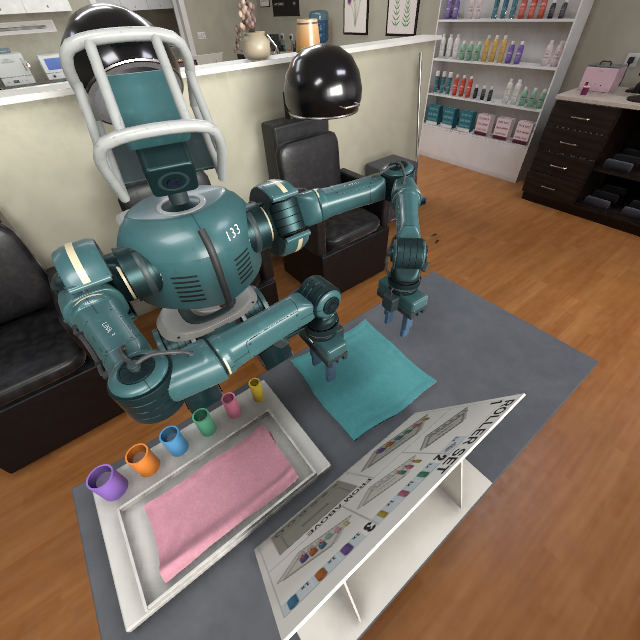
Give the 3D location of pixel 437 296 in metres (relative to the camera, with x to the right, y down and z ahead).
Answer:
(0.373, -0.075, 1.033)

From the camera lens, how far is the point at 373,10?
4.038 m

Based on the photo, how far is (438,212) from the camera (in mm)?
3061

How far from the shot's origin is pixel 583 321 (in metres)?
1.987

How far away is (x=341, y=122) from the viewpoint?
2363 mm

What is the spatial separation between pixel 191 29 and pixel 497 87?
493.6cm

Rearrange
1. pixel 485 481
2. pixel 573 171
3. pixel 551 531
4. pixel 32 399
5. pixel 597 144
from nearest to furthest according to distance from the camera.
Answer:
pixel 485 481 → pixel 551 531 → pixel 32 399 → pixel 597 144 → pixel 573 171

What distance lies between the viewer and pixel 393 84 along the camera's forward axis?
2.463 meters

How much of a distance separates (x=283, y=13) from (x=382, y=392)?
678.5 centimetres

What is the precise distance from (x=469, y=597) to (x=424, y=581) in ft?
0.485

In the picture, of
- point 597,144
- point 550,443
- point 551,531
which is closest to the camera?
point 551,531

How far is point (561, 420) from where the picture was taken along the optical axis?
1.539m

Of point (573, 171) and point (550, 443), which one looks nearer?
point (550, 443)

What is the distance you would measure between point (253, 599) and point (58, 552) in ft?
4.041

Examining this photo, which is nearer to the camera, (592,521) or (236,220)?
(236,220)

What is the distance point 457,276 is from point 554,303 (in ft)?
2.022

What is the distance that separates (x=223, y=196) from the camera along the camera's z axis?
70.1 cm

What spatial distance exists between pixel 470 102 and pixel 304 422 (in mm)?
4268

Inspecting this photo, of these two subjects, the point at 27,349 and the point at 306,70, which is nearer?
the point at 27,349

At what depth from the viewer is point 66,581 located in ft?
3.880

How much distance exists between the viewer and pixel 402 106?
2.630 meters

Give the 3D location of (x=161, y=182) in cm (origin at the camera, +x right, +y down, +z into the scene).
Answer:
(-27.3, -23.7, 56.0)

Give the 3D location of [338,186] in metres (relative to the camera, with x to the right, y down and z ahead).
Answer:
(0.047, -0.338, 0.824)
